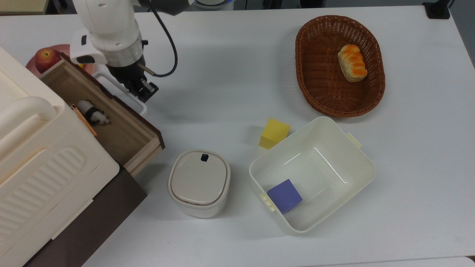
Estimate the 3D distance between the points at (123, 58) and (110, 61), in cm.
2.6
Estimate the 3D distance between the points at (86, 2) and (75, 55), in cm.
14.2
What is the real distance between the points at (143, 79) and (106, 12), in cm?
21.1
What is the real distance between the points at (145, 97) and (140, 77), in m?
0.060
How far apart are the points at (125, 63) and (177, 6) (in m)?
0.145
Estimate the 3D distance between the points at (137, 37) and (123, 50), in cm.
3.7
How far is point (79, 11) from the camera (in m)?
0.498
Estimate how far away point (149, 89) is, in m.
0.698
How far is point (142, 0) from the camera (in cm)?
56.4
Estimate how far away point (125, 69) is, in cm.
63.3
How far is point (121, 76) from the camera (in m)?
0.653
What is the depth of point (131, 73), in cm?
65.4
